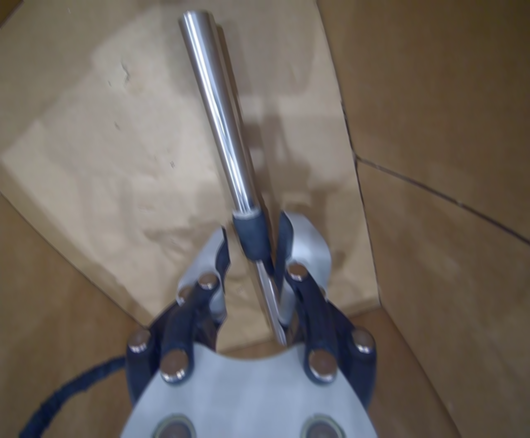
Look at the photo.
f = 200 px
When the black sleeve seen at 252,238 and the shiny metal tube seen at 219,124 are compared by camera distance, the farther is the black sleeve.
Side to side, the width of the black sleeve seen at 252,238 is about 2 centimetres.
